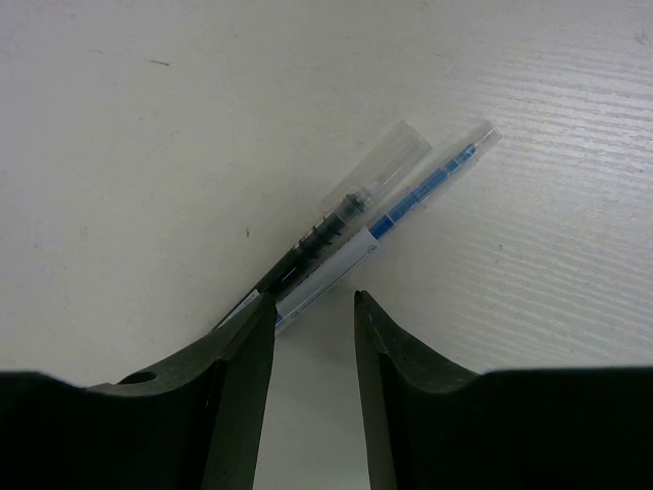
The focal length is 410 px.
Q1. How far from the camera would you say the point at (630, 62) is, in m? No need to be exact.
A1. 0.12

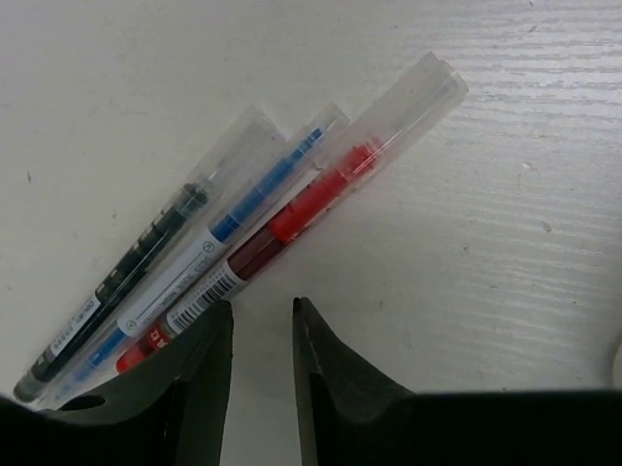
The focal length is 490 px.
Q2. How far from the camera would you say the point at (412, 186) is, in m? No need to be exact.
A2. 0.14

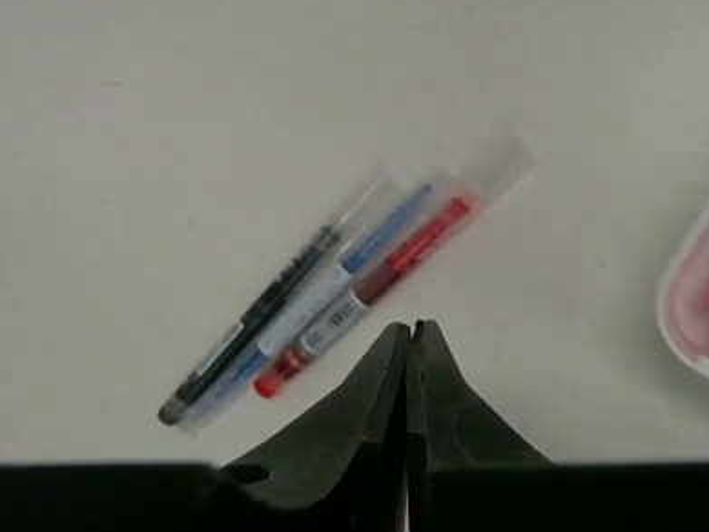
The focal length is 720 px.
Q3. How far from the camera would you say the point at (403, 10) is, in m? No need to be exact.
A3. 0.28

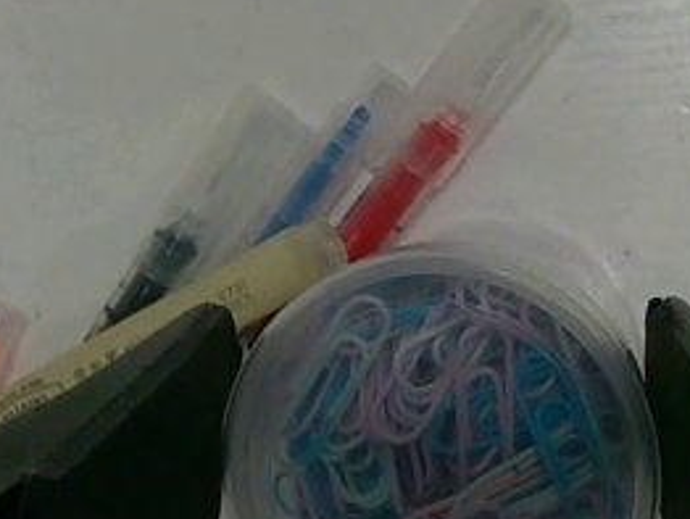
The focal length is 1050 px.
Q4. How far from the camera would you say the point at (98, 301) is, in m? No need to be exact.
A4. 0.21

